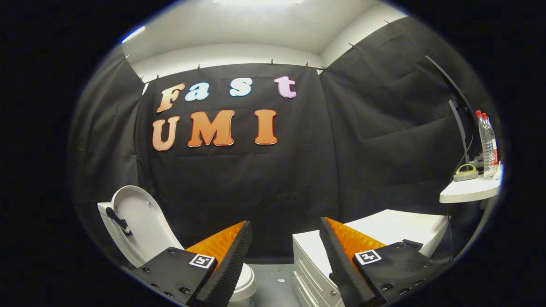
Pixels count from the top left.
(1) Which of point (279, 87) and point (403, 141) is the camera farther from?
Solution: point (279, 87)
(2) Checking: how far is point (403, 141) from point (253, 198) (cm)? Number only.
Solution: 123.3
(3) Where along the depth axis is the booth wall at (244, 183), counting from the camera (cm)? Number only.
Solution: 118.1
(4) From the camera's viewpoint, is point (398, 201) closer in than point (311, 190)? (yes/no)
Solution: Yes.
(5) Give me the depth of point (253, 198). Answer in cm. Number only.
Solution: 116.9
